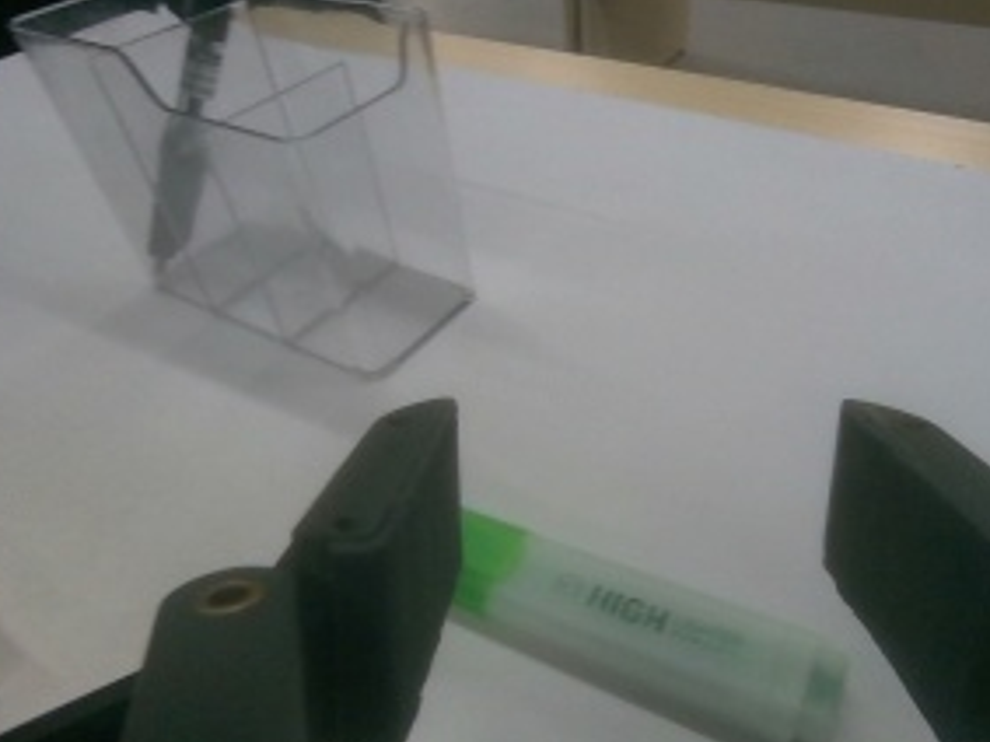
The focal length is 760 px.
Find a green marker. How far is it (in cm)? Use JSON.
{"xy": [715, 656], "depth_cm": 16.5}
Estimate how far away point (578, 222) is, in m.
0.325
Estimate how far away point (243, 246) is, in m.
0.248
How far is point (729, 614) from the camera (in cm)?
17.2
